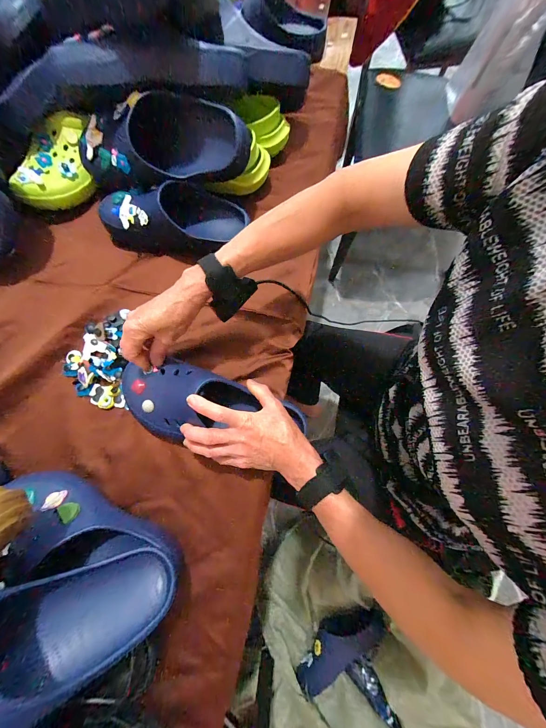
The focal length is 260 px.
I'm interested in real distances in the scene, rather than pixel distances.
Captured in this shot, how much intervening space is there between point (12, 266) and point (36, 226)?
82mm

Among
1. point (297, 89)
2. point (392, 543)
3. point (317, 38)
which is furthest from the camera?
point (317, 38)

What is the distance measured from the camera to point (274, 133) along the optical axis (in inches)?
19.43

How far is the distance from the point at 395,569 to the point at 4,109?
2.747 feet

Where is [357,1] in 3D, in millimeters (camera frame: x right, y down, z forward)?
(257, -1099, 803)

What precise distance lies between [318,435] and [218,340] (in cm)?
68.3

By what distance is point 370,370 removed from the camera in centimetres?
60.0

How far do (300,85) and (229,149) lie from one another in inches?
9.05

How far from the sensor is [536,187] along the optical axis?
0.553 feet

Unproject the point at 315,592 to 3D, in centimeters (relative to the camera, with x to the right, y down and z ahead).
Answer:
(11.8, 63.3, 73.3)

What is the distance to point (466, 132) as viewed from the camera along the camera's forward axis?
205 mm

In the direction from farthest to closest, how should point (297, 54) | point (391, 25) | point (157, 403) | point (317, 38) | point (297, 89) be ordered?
point (391, 25)
point (317, 38)
point (297, 89)
point (297, 54)
point (157, 403)

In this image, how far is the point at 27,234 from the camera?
18.09 inches

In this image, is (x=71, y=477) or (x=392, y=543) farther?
(x=71, y=477)

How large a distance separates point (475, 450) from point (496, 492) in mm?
30

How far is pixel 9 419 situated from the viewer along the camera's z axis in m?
0.42

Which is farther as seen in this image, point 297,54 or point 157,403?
point 297,54

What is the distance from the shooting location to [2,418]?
0.42m

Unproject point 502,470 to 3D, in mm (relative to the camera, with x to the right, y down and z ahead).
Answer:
(158, 73, 182)

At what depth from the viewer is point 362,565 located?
26.6 cm

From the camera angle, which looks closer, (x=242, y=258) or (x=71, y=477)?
(x=242, y=258)

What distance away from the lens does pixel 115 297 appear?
1.537 feet

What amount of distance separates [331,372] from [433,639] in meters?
0.45
